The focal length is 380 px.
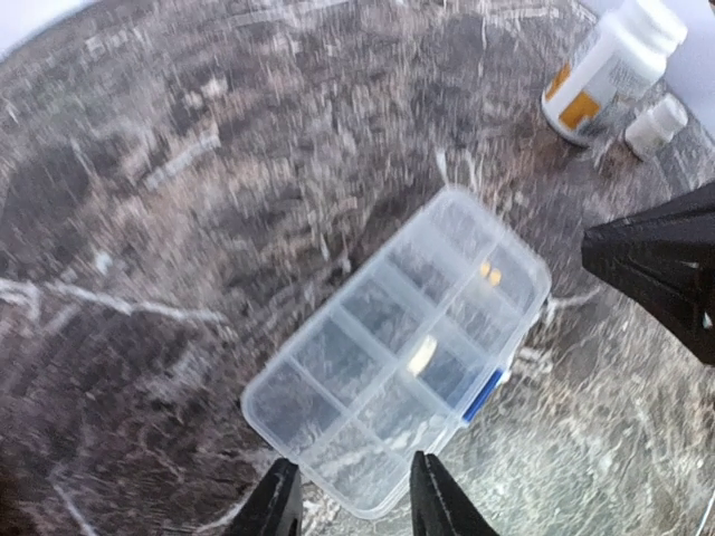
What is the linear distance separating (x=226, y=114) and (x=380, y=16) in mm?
139

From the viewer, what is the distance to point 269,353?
14.5 centimetres

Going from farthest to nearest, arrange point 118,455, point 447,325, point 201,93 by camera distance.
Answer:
point 201,93
point 447,325
point 118,455

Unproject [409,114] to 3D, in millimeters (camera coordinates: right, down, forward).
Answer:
(34, -85, 198)

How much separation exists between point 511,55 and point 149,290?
28.3cm

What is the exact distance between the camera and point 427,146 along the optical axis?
19.2 centimetres

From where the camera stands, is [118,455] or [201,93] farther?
[201,93]

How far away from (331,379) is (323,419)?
0.016 m

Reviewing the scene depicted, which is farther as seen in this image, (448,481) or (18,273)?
(18,273)

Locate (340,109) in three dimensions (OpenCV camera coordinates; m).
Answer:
(-0.004, -0.084, 0.191)

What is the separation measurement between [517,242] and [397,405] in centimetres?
10.1

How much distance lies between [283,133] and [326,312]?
0.091 metres

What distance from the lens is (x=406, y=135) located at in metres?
0.192

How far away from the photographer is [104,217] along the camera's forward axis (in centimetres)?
15.1

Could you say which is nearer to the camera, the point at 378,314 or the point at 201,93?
the point at 378,314

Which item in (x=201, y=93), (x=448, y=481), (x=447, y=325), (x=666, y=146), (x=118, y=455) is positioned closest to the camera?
(x=448, y=481)

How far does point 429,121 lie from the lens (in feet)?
0.652

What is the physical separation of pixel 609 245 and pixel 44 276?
243 mm

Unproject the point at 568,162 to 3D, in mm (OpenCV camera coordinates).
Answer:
(140, -68, 210)

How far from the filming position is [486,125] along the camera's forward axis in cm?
20.6

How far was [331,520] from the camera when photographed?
0.126 m

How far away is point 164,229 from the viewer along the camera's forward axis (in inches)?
6.05

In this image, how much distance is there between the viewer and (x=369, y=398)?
14.5cm
